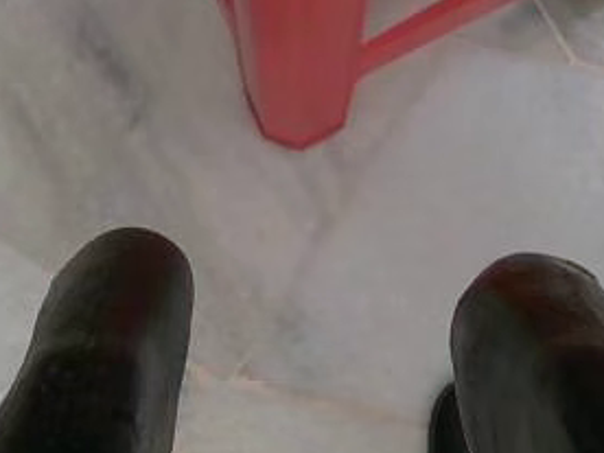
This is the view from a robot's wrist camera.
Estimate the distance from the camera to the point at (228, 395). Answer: It's 65.0 centimetres away.
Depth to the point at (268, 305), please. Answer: Looks like 65.4 centimetres.
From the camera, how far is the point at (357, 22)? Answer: I'd estimate 47.7 centimetres.
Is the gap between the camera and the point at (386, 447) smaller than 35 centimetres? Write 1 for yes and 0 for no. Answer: 0
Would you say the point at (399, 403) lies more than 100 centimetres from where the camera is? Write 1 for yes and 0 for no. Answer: 0
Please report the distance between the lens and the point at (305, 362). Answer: The point at (305, 362) sits about 64.8 centimetres away.
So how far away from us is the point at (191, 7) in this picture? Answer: It's roughly 67.5 centimetres from the lens.
